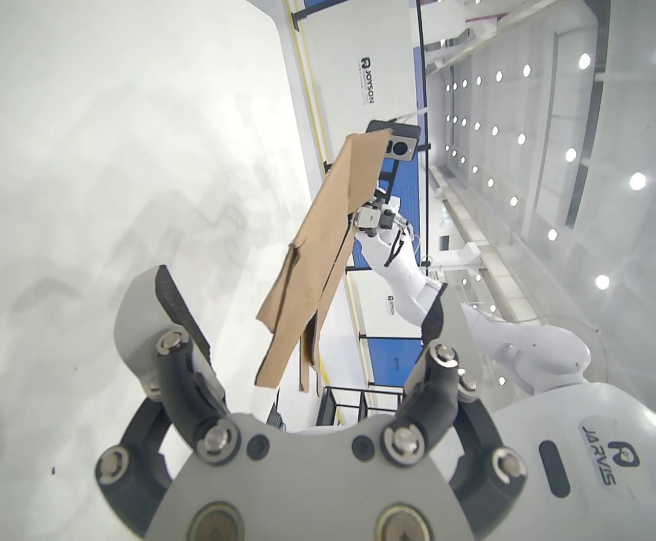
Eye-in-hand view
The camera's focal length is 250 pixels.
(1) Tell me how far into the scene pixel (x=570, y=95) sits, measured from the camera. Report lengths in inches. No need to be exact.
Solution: 128 inches
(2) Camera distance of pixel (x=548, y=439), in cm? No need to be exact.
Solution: 30 centimetres
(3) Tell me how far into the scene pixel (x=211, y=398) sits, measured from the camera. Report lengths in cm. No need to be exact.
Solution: 7 centimetres
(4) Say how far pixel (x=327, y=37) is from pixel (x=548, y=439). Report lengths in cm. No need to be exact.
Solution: 324 centimetres
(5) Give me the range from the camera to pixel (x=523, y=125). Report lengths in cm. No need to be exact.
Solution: 422 centimetres
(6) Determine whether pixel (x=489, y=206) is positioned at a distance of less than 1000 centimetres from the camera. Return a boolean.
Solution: true
